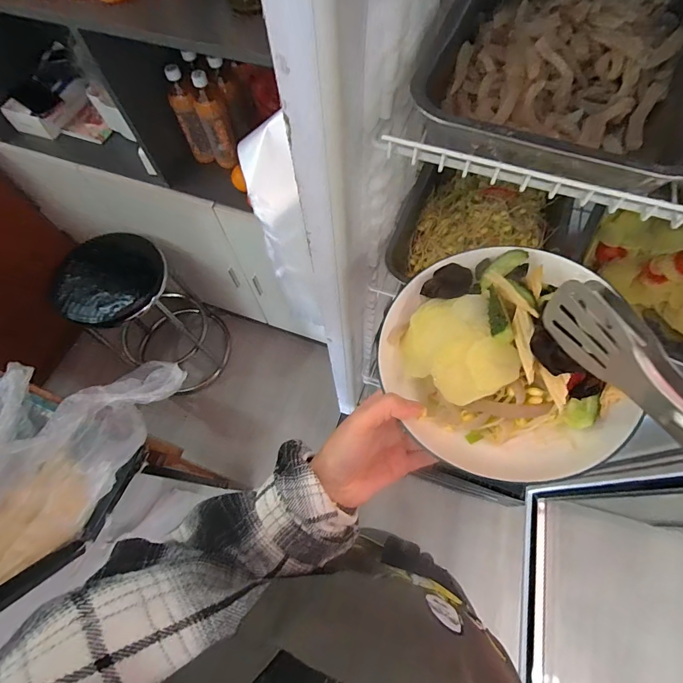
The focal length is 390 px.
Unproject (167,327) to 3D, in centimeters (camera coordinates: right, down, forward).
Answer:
(-72.8, -6.0, 163.2)

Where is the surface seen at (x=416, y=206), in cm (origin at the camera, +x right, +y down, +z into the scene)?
(10.6, -18.9, 54.3)

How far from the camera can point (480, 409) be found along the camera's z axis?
30.3cm

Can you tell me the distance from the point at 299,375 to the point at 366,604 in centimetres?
124.5

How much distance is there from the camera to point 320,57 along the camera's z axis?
24.9cm

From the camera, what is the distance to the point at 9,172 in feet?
4.015

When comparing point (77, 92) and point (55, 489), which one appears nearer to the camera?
point (55, 489)

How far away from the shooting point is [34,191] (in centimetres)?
132.6

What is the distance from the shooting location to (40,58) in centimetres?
102.2

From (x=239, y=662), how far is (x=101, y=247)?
1.137 m

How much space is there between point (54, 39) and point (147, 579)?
1.389 m

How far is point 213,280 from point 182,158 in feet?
1.928

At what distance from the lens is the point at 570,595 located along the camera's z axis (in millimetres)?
1193

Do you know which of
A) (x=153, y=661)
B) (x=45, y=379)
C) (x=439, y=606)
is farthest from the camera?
(x=45, y=379)

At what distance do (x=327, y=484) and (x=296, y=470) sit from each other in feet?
0.096

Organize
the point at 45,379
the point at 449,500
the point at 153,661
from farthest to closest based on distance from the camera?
the point at 45,379 > the point at 449,500 > the point at 153,661

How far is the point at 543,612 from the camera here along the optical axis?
92.6cm

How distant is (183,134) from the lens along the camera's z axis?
0.927 meters

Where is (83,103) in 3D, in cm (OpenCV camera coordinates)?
(-70.4, -64.8, 106.2)

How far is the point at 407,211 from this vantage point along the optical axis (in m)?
0.531

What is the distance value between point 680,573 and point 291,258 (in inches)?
59.67

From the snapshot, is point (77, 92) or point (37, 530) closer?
point (37, 530)

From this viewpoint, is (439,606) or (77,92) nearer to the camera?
(439,606)
